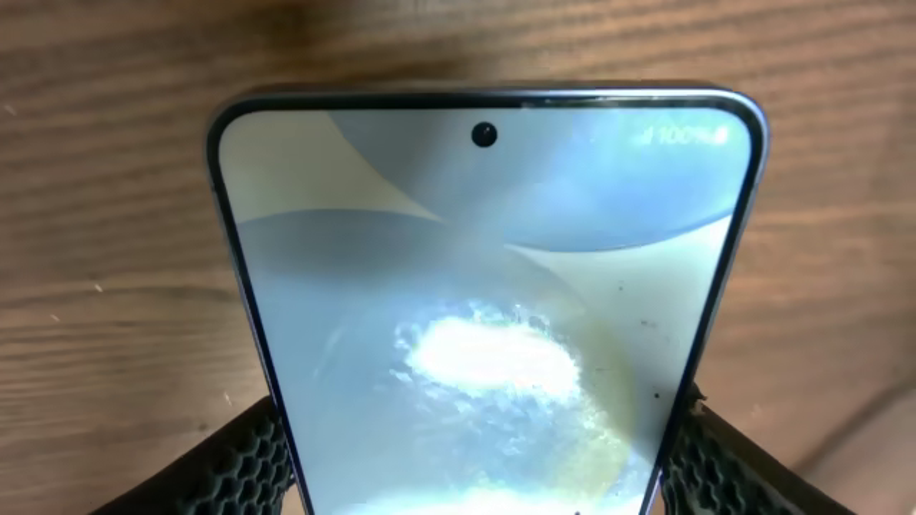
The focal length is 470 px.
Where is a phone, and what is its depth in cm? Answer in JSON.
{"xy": [481, 235], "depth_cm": 6.6}
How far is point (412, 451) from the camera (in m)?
0.087
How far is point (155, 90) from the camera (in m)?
0.126
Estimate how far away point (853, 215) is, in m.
0.212
